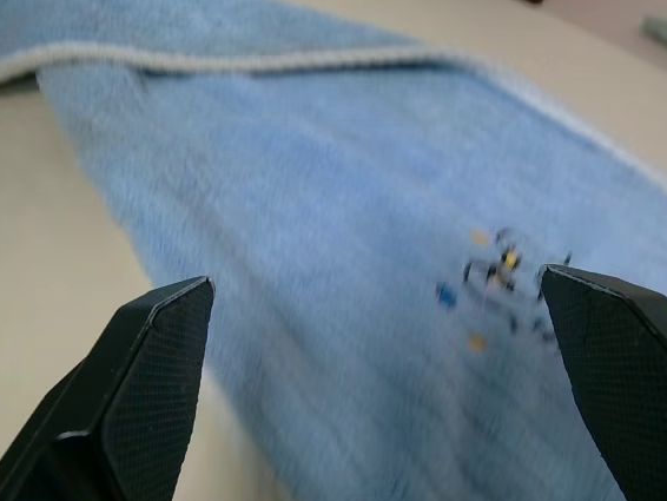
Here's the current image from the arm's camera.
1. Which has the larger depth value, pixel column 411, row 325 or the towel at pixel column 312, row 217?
towel at pixel column 312, row 217
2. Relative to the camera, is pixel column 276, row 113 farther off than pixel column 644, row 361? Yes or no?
yes
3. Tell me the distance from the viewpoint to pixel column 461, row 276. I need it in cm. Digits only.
16.5
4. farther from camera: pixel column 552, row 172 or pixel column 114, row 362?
pixel column 552, row 172
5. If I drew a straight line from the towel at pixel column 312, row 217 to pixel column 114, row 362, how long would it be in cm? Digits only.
11.6
